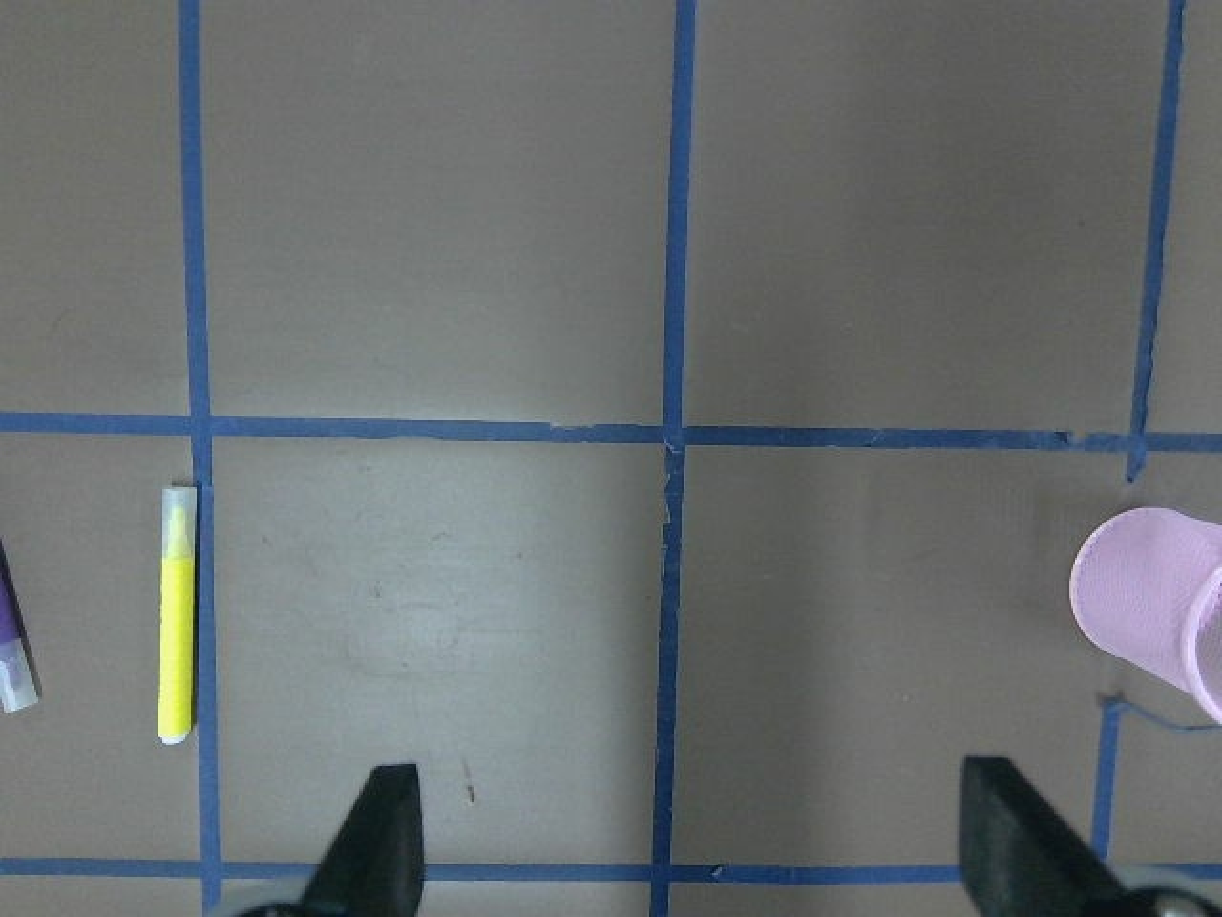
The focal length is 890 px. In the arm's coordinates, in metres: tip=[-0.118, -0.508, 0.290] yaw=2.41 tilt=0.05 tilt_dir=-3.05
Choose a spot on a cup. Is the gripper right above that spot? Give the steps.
Cup: pixel (1154, 610)
Spot straight below the gripper: (625, 528)
Gap right in the picture ~ 0.235 m
Gap up in the picture ~ -0.031 m
Picture right, in the arm's axes = (cos(yaw), sin(yaw)) = (cos(2.41), sin(2.41)) = (-0.744, 0.668)
Picture up, in the arm's axes = (-sin(yaw), cos(yaw)) = (-0.668, -0.744)
Move = gap right * picture right + gap up * picture up = 0.235 * (-0.744, 0.668) + (-0.031) * (-0.668, -0.744) = (-0.154, 0.180) m
Goal = tip + move = (-0.118, -0.508) + (-0.154, 0.180) = (-0.272, -0.328) m
Distance to move = sqrt((-0.154)**2 + 0.180**2) = 0.237 m
Lined up (within 0.02 m)? 0.237 >= 0.02, so no
